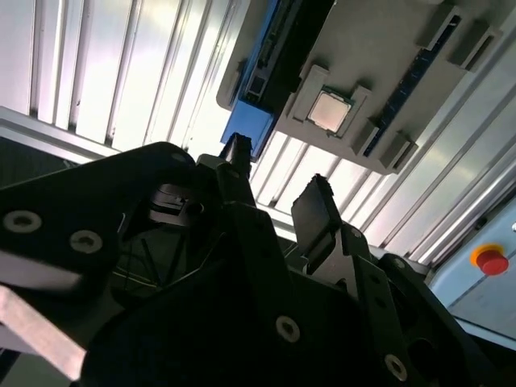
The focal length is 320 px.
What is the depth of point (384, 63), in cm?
29.3
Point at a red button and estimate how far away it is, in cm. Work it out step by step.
Location: (492, 262)
Opposite edges: (483, 272), (501, 254)
Size in pixels = sqrt((501 - 483)^2 + (272 - 254)^2) = 25 px
True size: about 2.7 cm
Depth = focal length * true size / size in pixels = 320 * 2.7 / 25 = 34.6 cm
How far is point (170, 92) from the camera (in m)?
0.324
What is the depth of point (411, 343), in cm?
9.2
